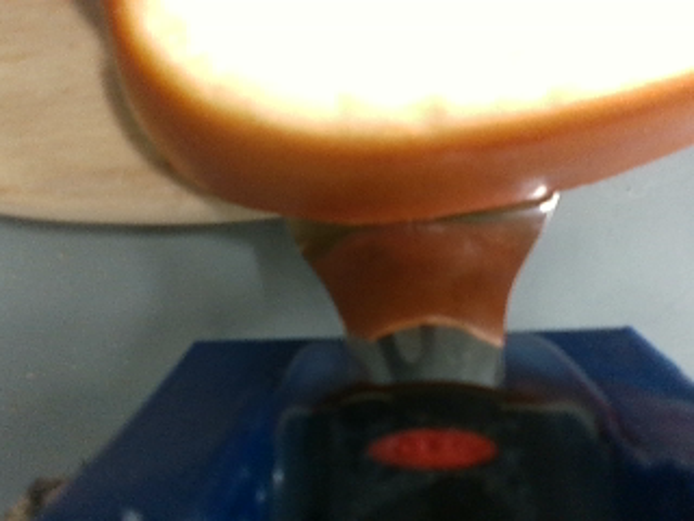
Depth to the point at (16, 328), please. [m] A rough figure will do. 0.10 m
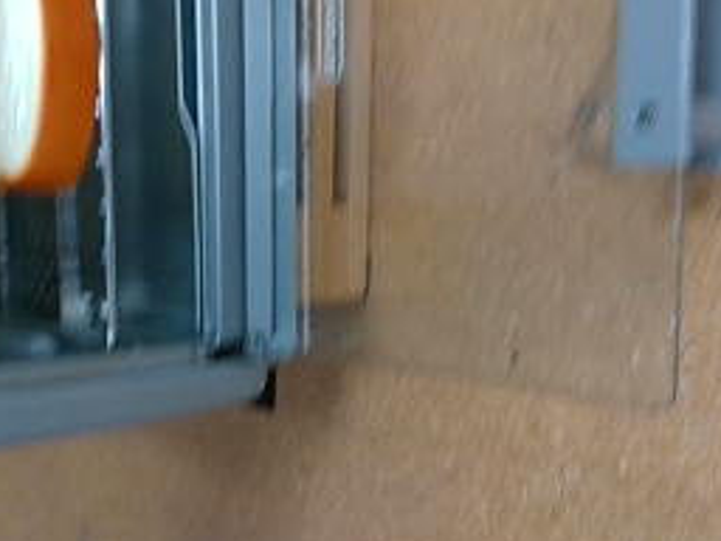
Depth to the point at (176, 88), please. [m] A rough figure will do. 0.35 m
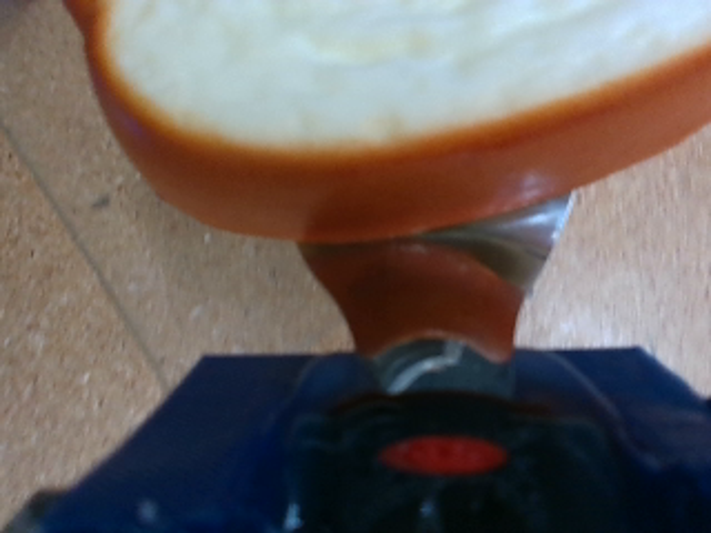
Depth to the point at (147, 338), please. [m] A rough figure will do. 0.23 m
